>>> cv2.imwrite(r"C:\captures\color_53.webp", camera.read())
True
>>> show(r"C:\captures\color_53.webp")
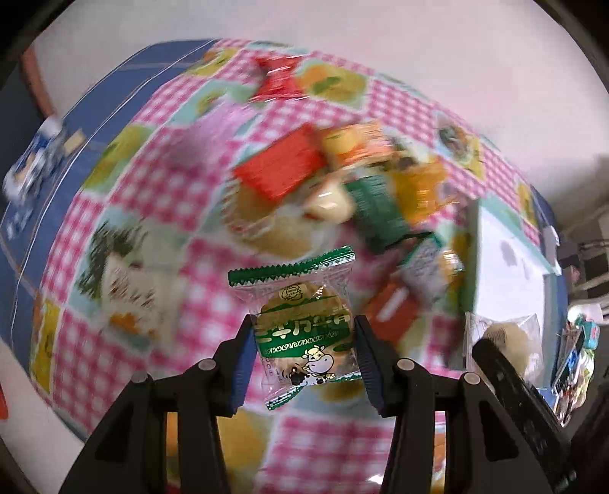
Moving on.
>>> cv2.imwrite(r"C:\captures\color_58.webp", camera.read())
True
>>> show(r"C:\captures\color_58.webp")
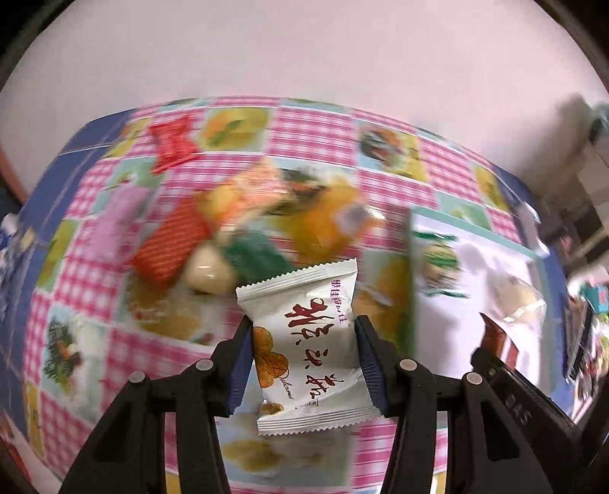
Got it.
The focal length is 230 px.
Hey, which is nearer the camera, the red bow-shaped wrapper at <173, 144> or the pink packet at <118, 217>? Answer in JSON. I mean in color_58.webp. {"estimate": "pink packet"}
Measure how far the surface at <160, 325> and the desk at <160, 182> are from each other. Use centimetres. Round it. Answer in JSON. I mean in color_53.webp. {"estimate_cm": 15}
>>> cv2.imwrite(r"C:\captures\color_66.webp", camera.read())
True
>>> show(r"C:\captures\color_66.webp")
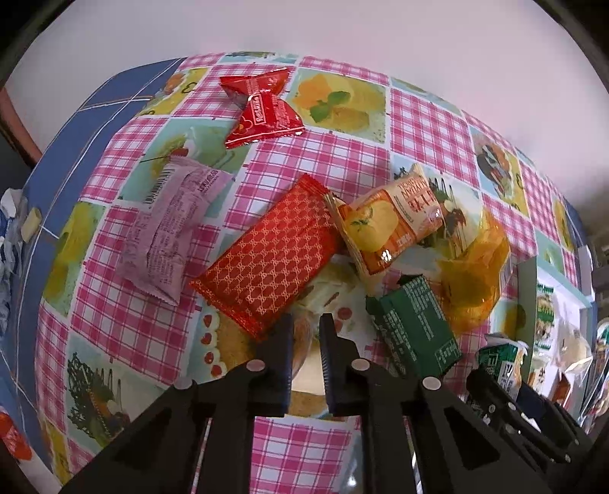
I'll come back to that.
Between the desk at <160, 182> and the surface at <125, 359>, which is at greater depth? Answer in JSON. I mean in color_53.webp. {"estimate": "desk at <160, 182>"}
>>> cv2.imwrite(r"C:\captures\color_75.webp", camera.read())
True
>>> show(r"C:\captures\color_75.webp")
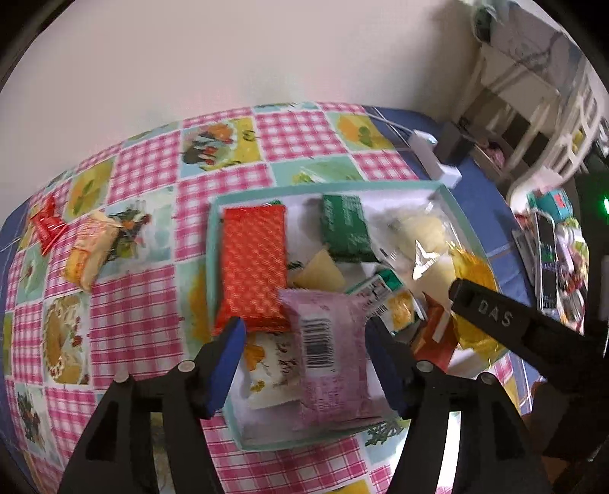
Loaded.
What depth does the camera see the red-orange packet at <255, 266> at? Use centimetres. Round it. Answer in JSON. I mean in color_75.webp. {"estimate_cm": 18}
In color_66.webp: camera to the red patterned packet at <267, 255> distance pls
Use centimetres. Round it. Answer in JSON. {"estimate_cm": 15}
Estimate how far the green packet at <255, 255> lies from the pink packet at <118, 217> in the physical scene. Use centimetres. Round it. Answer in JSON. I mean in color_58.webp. {"estimate_cm": 16}
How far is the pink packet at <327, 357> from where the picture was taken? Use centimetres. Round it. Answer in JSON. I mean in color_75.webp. {"estimate_cm": 14}
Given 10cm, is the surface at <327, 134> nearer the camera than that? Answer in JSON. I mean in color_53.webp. {"estimate": false}
